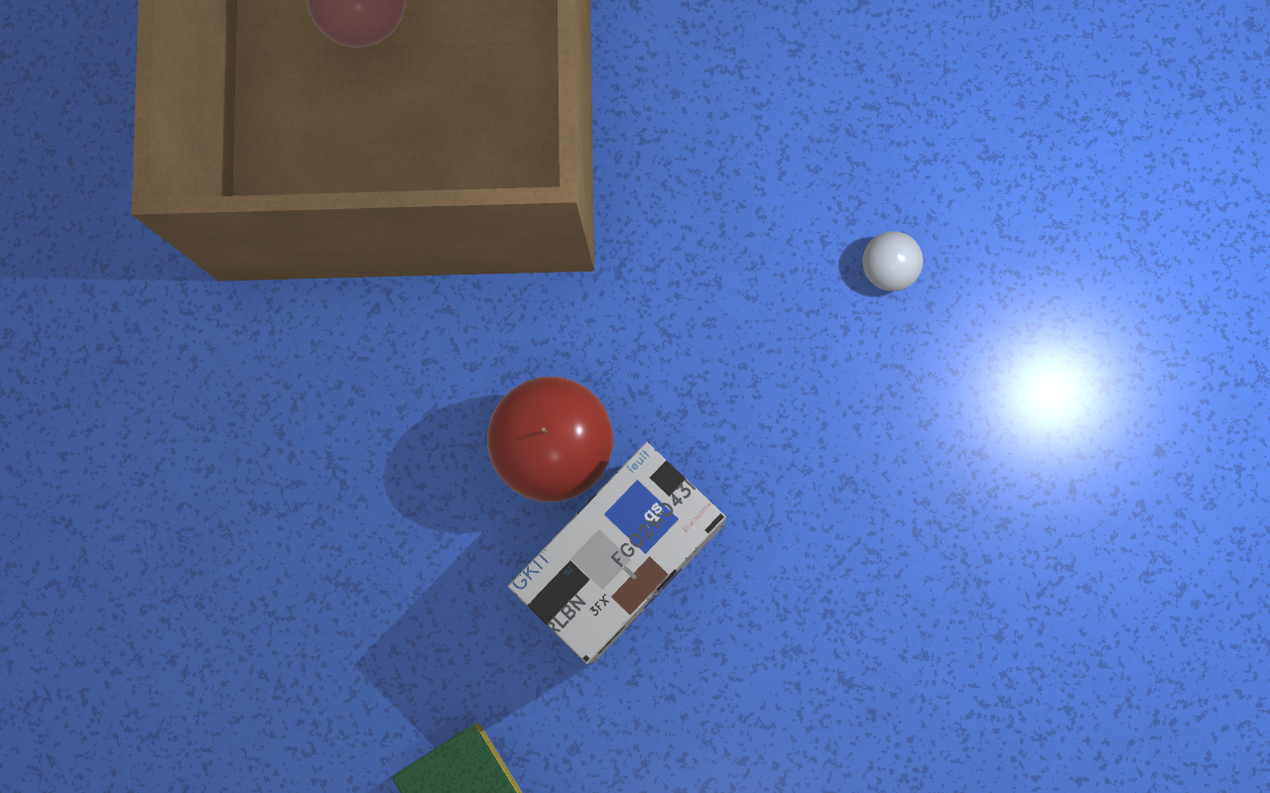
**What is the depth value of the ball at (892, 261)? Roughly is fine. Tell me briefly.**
1030mm or so.

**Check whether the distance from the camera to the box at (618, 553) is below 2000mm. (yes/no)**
yes

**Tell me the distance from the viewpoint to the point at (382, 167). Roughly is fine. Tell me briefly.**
1091mm or so.

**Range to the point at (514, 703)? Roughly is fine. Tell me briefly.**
Roughly 1034mm from the viewpoint.

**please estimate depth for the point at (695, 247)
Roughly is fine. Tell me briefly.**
1077mm.

